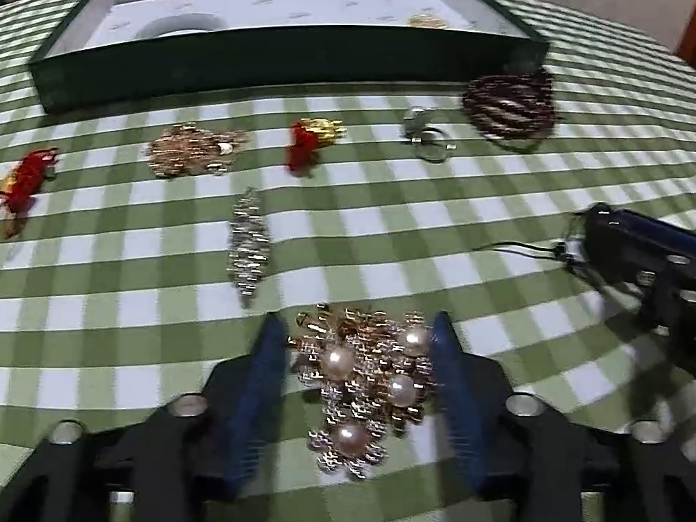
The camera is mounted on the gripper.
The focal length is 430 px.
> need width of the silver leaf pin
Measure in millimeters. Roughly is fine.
Roughly 16 millimetres
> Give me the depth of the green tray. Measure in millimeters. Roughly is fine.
Roughly 220 millimetres
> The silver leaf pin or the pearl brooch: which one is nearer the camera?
The pearl brooch
